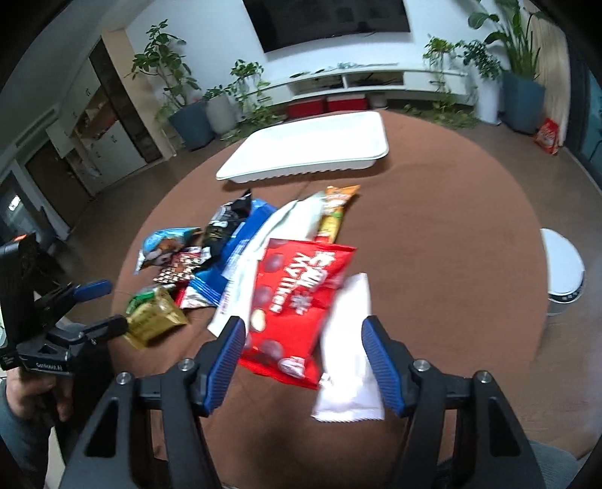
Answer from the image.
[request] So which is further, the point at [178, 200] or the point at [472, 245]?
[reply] the point at [178, 200]
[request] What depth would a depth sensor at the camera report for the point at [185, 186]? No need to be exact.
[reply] 17 inches
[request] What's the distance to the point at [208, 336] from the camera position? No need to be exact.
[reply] 7 inches
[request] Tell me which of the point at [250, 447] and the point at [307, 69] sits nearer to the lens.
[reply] the point at [250, 447]
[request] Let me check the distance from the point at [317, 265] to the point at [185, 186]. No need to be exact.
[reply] 16 inches
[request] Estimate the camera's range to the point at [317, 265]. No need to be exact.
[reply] 6 inches
